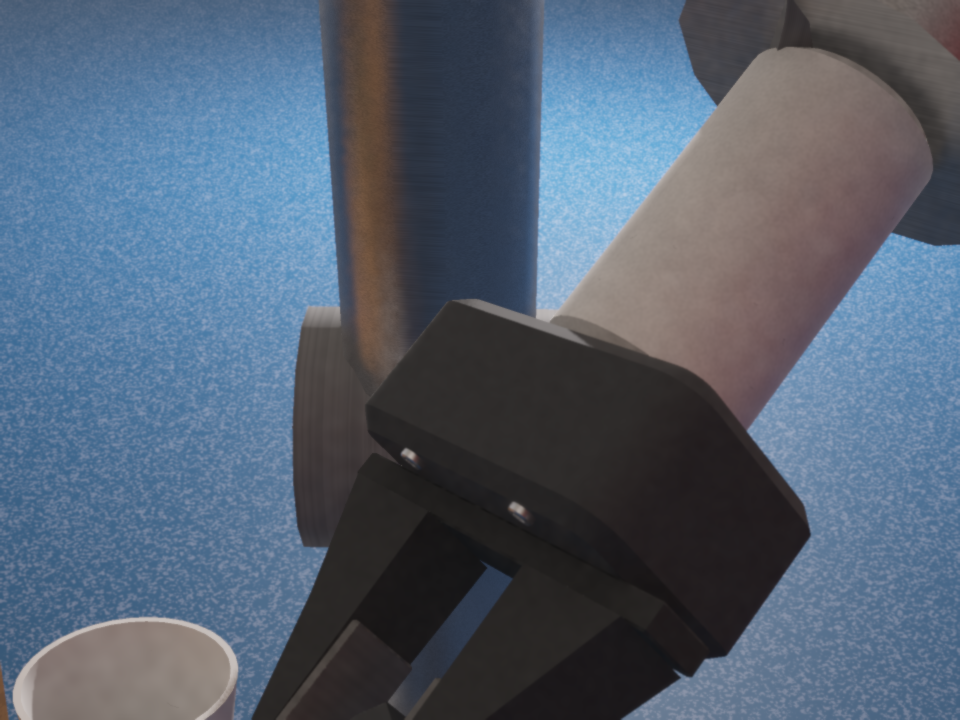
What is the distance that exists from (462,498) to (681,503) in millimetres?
53

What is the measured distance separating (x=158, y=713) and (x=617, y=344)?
462 mm

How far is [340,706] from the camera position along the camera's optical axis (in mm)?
282

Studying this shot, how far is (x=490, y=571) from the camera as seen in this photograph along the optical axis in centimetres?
65.6

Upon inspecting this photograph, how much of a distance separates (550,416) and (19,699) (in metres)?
0.422

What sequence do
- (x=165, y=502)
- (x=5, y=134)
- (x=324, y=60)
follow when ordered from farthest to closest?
(x=5, y=134) → (x=165, y=502) → (x=324, y=60)

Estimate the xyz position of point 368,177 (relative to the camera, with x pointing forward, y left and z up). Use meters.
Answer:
(0.551, 0.040, 0.066)

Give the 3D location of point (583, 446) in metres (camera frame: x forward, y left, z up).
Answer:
(0.249, -0.017, -0.014)

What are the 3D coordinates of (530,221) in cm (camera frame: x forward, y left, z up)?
(58.3, -1.9, 5.3)

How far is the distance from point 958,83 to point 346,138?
1.009ft

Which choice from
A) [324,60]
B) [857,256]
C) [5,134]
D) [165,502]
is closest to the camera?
[857,256]

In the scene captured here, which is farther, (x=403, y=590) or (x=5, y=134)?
(x=5, y=134)

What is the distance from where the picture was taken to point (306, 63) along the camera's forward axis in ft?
6.815

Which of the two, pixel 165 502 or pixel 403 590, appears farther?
pixel 165 502

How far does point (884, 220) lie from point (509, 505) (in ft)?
0.307

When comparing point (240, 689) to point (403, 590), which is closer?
point (403, 590)

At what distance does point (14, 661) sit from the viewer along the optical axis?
2.640 ft

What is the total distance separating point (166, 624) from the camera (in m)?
0.661

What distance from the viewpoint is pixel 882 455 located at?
1.025 meters

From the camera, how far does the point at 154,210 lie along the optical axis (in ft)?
4.904

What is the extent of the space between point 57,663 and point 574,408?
452 mm

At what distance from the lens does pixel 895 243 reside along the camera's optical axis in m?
1.415

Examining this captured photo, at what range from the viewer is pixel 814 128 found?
28.2 cm
